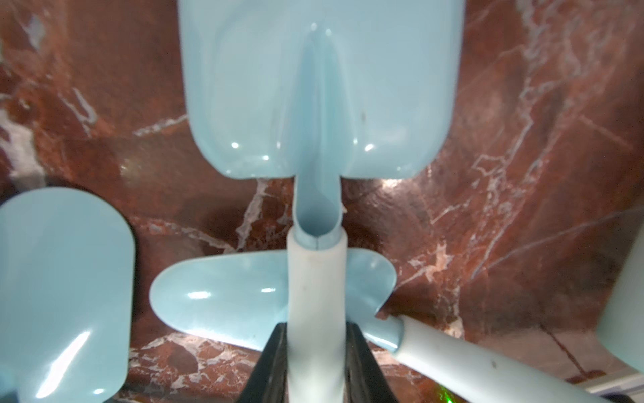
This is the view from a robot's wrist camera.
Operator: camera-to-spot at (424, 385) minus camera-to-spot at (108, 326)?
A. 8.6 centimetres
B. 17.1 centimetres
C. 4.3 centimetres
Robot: C
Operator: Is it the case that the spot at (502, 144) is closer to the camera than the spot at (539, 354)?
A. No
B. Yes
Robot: B
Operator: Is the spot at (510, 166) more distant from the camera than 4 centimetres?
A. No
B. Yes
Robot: B
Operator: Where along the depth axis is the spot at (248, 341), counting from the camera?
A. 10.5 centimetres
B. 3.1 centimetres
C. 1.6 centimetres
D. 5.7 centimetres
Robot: A
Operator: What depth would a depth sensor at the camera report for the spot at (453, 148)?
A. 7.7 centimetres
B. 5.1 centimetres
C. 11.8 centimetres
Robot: A
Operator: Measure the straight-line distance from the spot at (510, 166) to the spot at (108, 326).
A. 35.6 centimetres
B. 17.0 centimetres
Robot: B
